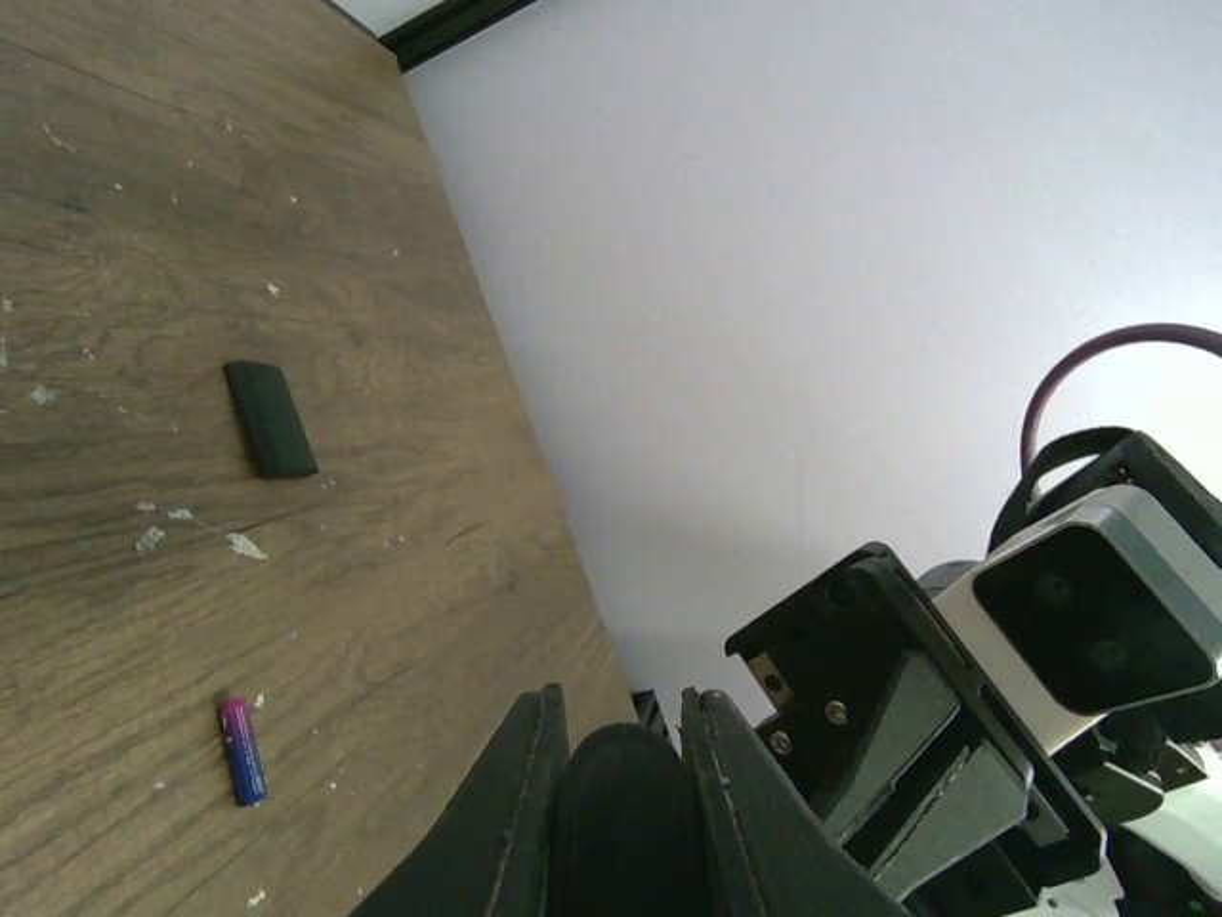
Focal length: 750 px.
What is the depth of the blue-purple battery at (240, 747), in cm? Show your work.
True size ≈ 4.4 cm
Opposite edges: (230, 698), (253, 804)
Size in the image = √((253 − 230)² + (804 − 698)²) = 108 px
Distance = focal length × true size ÷ size in the image = 750 × 4.4 ÷ 108 = 30.6 cm
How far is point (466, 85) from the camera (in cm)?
77.2
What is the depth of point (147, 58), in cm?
40.0
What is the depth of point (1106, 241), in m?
0.663
